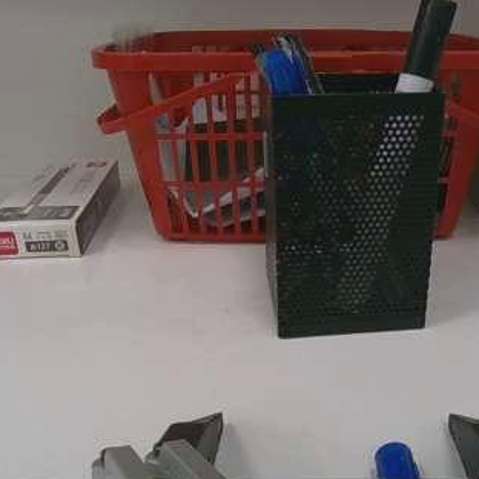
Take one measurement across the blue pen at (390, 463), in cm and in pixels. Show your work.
True size ≈ 1.4 cm
Edge pixels: (373, 463), (416, 463)
Apparent size = 416 - 373 = 43 px
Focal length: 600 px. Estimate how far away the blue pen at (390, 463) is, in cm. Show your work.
Distance = focal length * true size / apparent size = 600 * 1.4 / 43 = 19.5 cm
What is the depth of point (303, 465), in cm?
21.0
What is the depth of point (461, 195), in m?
0.372
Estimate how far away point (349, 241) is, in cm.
26.5
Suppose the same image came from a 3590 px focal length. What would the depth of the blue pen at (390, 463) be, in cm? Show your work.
Distance = focal length * true size / apparent size = 3590 * 1.4 / 43 = 116.9 cm
